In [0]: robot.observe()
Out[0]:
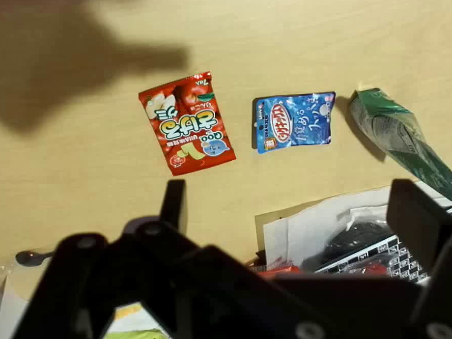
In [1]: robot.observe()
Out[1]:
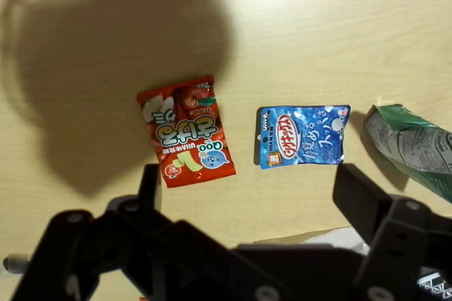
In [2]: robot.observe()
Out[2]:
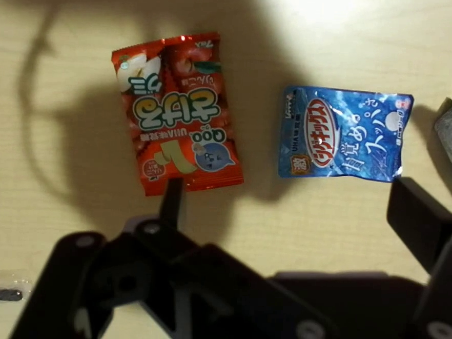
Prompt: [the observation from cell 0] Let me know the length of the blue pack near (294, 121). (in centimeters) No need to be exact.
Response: I'd guess 12 cm.

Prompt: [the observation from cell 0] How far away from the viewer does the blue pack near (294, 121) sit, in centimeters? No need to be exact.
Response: About 55 cm from the camera.

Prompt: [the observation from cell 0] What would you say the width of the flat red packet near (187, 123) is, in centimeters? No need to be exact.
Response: It measures about 10 cm.

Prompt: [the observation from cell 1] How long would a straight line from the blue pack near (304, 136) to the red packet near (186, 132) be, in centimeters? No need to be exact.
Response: Around 16 cm.

